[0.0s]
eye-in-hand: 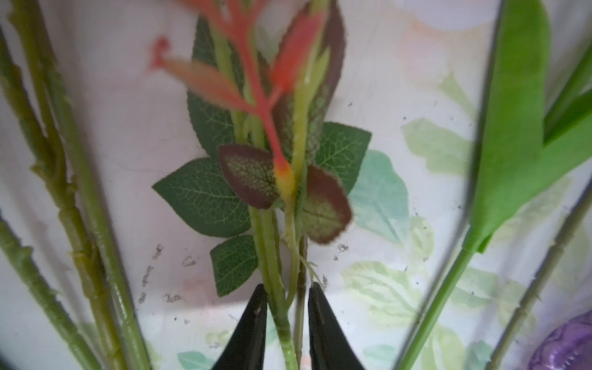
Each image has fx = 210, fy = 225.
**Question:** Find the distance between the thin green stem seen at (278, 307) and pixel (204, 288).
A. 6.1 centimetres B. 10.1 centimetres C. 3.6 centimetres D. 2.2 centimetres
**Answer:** C

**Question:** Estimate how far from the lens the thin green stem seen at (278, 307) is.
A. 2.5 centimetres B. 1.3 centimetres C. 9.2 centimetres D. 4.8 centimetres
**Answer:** C

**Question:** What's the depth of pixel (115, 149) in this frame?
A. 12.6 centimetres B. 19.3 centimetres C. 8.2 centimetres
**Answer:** C

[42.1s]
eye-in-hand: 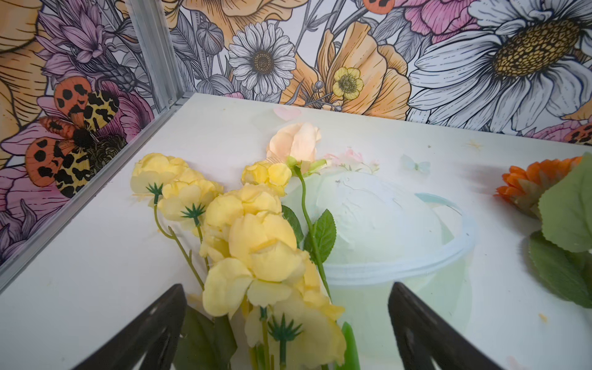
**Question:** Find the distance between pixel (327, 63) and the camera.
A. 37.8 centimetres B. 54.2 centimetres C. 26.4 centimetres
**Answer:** A

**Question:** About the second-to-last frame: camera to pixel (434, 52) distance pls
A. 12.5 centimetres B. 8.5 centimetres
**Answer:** B

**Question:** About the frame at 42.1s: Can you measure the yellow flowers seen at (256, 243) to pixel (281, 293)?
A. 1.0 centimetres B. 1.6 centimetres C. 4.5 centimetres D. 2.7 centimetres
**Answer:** D

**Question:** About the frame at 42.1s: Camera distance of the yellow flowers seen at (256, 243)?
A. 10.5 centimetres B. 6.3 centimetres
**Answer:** A

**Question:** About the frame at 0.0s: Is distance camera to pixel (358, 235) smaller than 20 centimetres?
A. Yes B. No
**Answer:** A

